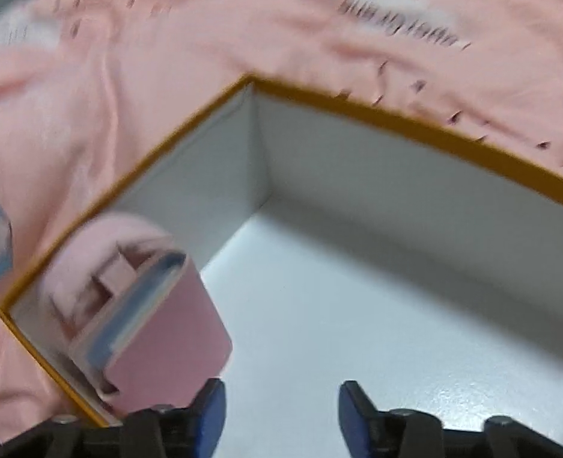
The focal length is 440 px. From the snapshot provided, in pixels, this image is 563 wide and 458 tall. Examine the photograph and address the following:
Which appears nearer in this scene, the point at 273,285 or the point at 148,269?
the point at 148,269

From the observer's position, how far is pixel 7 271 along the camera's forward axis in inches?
11.18

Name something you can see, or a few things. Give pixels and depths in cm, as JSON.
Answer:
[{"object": "box", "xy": [472, 144], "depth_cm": 22.1}, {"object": "pouch", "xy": [172, 336], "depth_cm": 21.2}]

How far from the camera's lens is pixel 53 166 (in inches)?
11.91

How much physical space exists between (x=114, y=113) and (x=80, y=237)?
182 millimetres

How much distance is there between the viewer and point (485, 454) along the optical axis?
2.99 inches

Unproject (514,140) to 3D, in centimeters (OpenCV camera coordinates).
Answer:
(20.9, -8.6, 36.6)

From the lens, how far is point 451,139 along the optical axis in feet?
0.751

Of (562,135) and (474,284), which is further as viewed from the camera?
(562,135)

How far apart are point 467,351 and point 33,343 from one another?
0.251 m

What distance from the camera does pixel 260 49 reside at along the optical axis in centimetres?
40.8

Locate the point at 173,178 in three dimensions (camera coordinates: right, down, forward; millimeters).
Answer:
(-65, -31, 266)

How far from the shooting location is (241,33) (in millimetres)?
445

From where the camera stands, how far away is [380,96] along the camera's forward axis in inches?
15.37

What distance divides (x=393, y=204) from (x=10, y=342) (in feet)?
0.941

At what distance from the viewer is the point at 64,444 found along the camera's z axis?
73 millimetres

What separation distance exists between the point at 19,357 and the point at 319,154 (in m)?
0.255

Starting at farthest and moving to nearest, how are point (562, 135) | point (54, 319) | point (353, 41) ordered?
point (353, 41)
point (562, 135)
point (54, 319)
